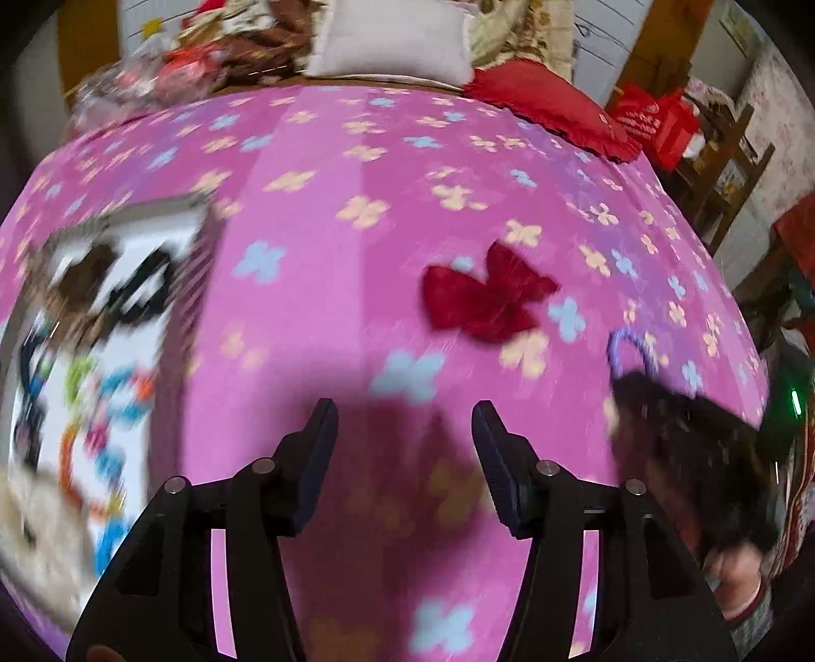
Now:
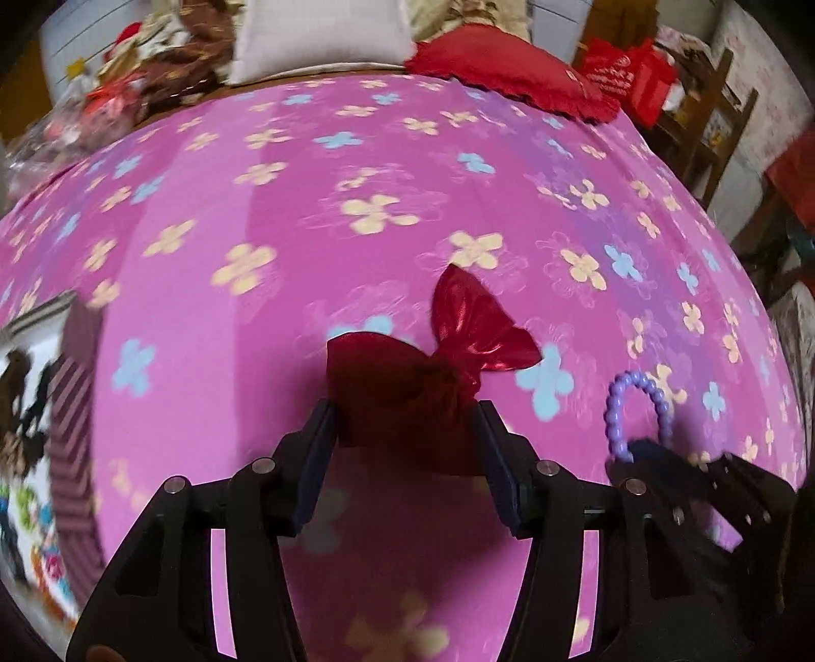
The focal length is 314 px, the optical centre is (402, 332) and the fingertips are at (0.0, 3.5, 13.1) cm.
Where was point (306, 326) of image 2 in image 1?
[414, 255]
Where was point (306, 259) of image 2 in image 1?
[411, 216]
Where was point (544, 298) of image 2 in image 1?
[566, 271]
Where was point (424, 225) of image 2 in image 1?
[489, 211]
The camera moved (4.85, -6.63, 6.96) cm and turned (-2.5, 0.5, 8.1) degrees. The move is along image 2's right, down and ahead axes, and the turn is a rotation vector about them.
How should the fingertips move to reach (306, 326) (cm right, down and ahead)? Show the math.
Same point in image 1: (414, 255)
Lens distortion: small
Corrected for the turn = (414, 255) rotated by (2.5, -0.5, -8.1) degrees = (399, 240)
Disparity in x = 399 - 306 = 93 px
Pixels from centre = 399 - 402 = -3 px
Depth = (focal length * move right - pixels from centre * move ahead) / disparity = (314 * 4.85 - (-3) * 6.96) / 93 = (1522.9 - (-20.88)) / 93 = 1543.78 / 93 = 16.6 cm
Right of the camera ~ -5.3 cm
Down from the camera ~ -0.4 cm
Offset = (right, down, depth) - fingertips = (-5.3, -0.4, 16.6) - (0.0, 3.5, 13.1) = (-5.3, -3.9, 3.5) cm
Between the fingers? no
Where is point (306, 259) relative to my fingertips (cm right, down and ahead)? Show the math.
Same point in image 1: (411, 216)
Lens distortion: small
Corrected for the turn = (411, 216) rotated by (2.5, -0.5, -8.1) degrees = (391, 200)
Disparity in x = 391 - 306 = 85 px
Pixels from centre = 391 - 402 = -11 px
Depth = (focal length * move right - pixels from centre * move ahead) / disparity = (314 * 4.85 - (-11) * 6.96) / 85 = (1522.9 - (-76.56)) / 85 = 1599.46 / 85 = 18.8 cm
Right of the camera ~ -6.1 cm
Down from the camera ~ -4.6 cm
Offset = (right, down, depth) - fingertips = (-6.1, -4.6, 18.8) - (0.0, 3.5, 13.1) = (-6.1, -8.1, 5.7) cm
Between the fingers? no
